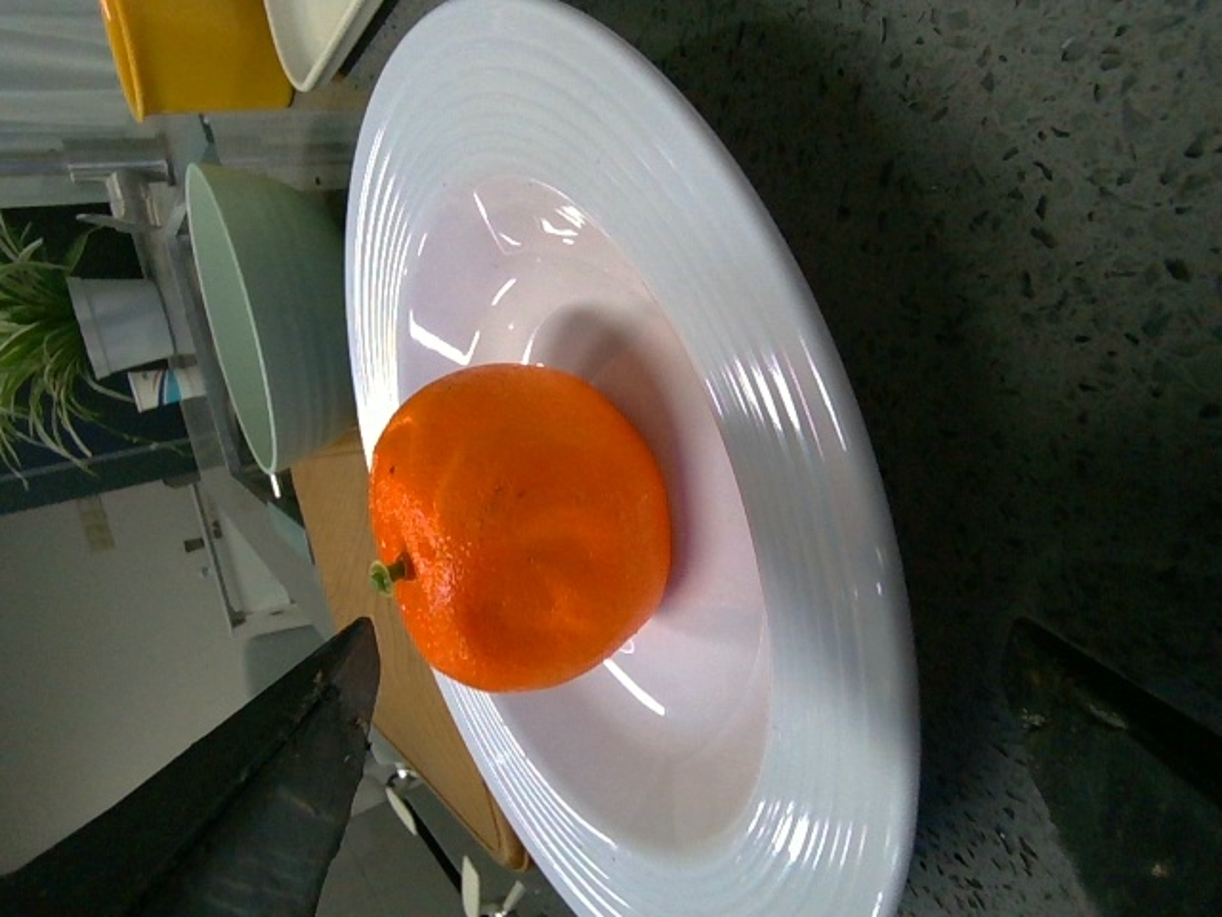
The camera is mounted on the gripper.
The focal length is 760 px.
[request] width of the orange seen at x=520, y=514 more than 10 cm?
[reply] no
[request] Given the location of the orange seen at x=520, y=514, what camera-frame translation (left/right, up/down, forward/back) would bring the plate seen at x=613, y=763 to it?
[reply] left by 1.8 cm, up by 6.7 cm, back by 4.8 cm
